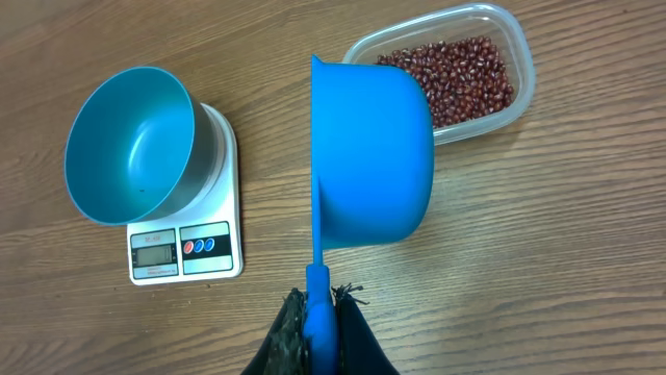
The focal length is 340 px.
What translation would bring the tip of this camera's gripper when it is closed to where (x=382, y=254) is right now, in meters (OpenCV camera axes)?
(0.053, 0.035, 0.250)

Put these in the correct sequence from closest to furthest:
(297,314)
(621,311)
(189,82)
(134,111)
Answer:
(297,314), (621,311), (134,111), (189,82)

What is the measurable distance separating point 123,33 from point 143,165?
26.0 centimetres

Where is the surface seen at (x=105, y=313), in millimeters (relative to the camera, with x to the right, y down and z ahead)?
(-288, 163, 429)

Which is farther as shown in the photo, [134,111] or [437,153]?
[134,111]

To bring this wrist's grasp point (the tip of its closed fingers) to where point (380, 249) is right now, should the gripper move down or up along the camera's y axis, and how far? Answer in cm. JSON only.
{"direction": "down", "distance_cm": 3.0}

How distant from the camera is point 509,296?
0.30 m

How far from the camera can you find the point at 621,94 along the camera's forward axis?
310 mm

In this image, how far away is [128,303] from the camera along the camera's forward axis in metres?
0.42

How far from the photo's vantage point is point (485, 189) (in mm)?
328

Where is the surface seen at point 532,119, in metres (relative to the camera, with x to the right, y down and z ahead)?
(0.198, -0.065, 0.328)

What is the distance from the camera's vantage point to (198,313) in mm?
392

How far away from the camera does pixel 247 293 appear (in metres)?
0.38

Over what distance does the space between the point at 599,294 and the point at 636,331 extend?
0.04 meters

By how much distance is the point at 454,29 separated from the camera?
1.021 feet

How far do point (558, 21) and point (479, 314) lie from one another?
301 millimetres

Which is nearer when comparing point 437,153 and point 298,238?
point 437,153

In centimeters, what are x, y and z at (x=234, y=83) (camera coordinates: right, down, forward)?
(-12.5, -13.4, 44.2)

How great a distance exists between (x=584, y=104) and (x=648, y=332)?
0.20m

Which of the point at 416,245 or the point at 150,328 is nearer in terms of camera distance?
the point at 416,245

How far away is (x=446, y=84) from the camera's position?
31.0cm

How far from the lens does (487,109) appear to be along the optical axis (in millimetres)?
298

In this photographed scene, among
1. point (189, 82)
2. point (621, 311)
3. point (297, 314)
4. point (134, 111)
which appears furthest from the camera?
point (189, 82)

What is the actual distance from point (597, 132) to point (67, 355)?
65.9 centimetres

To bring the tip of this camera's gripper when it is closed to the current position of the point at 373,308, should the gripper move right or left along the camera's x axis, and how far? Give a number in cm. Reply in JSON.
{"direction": "right", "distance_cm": 4.3}

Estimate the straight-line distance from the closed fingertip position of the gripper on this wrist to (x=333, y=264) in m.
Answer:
0.27

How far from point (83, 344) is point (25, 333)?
0.349 ft
